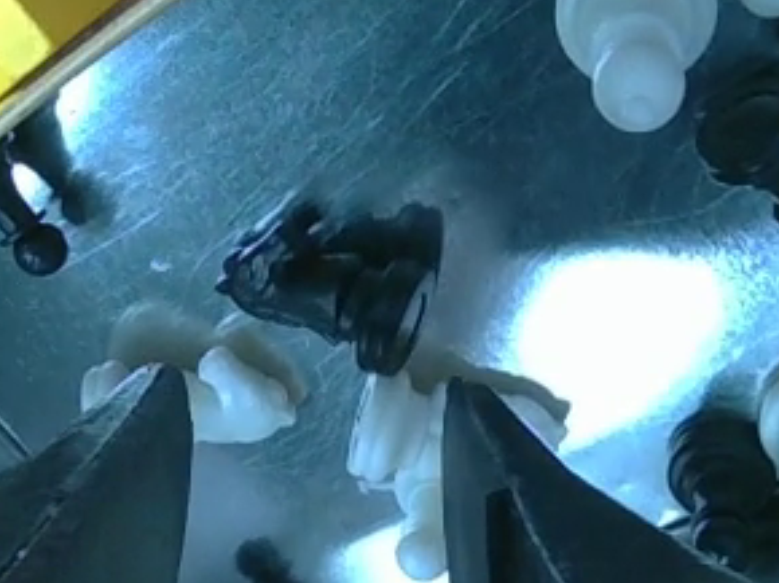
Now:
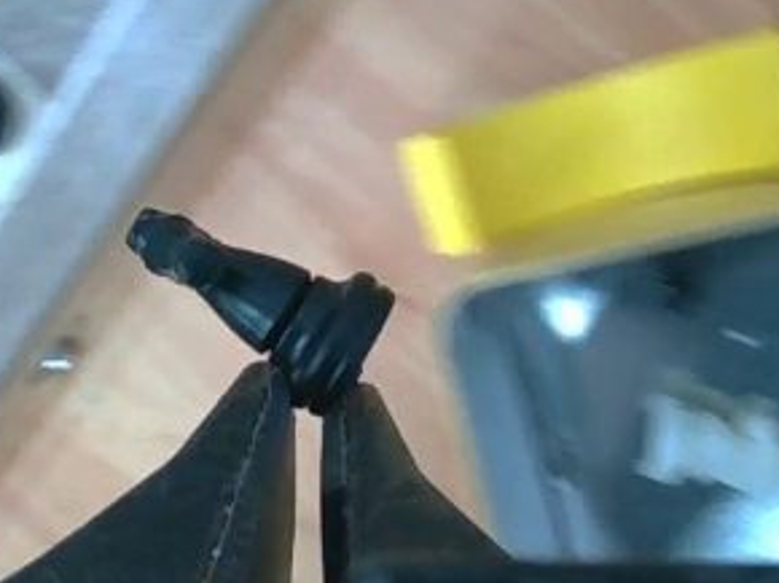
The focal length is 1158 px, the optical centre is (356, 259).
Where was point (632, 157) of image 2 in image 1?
out of view
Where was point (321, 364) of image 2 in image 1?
moved
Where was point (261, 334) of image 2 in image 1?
moved
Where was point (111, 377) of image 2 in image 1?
out of view
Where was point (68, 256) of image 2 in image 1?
out of view
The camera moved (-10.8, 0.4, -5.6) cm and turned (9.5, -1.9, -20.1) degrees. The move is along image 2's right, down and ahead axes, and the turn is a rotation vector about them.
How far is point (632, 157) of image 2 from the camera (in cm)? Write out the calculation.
In image 1: out of view, so can't triangulate
Depth ≈ 22.9 cm
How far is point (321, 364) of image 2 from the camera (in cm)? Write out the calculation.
In image 1: it moved, so can't triangulate
Depth ≈ 12.7 cm
